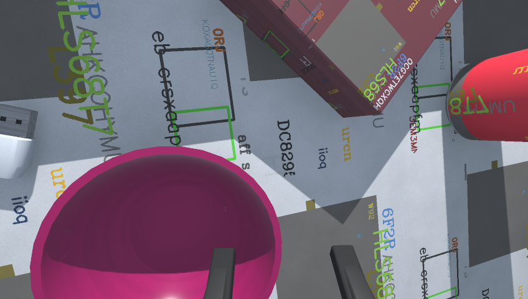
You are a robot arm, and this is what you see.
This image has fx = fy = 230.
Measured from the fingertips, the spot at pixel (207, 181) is 4.9 cm away.
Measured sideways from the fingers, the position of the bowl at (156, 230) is 6.3 cm to the left.
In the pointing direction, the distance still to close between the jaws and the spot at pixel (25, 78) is 3.9 cm.
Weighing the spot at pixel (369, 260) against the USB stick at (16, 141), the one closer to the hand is the spot at pixel (369, 260).
